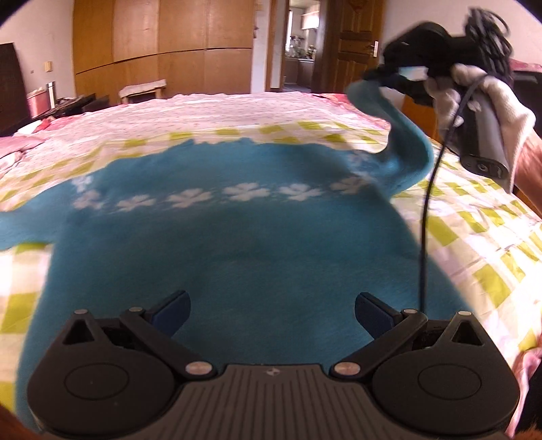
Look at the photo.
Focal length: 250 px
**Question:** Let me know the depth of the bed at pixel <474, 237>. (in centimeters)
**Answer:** ~30.4 centimeters

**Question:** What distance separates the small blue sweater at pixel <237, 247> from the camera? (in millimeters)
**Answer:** ~246 millimeters

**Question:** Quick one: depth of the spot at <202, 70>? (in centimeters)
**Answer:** ~179.1 centimeters

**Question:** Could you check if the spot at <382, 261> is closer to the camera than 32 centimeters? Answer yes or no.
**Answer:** yes

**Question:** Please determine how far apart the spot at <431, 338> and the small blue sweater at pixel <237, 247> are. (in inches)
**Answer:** ~7.7 inches

